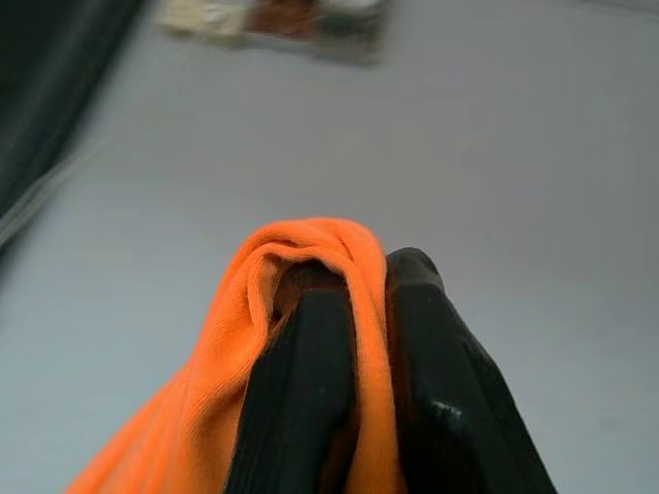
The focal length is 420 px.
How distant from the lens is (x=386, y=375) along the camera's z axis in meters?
0.062

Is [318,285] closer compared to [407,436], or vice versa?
[407,436]

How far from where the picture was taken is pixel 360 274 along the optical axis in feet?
0.252

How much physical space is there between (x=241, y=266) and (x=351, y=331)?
1.39 inches

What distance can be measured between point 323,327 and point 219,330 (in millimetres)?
29

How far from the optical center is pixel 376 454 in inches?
2.29

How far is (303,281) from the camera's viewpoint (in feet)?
0.275

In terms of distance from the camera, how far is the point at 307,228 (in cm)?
9.0

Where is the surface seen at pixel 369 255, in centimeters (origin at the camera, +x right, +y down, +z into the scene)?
(0.8, 0.3, 8.3)

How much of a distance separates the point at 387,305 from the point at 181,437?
4.3 cm

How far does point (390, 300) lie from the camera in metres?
0.072

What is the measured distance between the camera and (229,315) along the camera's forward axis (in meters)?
0.086

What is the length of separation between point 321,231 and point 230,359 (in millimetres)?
32

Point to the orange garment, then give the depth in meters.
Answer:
(307, 254), 0.085 meters

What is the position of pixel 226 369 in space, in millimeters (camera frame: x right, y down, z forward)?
(-20, 24, 80)

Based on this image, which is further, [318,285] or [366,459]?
[318,285]

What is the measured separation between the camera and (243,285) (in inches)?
3.43
